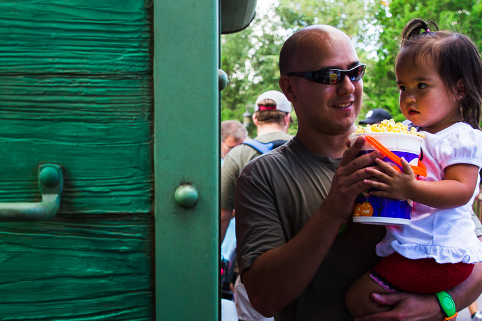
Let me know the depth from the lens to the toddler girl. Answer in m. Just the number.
1.498
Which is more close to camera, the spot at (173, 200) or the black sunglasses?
spot at (173, 200)
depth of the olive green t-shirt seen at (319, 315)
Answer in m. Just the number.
1.519
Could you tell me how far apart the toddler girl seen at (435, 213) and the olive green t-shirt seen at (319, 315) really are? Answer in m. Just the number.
0.284
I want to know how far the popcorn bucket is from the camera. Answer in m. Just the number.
1.436
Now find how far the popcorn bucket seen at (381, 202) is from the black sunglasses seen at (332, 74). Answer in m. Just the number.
0.278
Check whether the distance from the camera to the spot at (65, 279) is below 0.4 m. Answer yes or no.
no
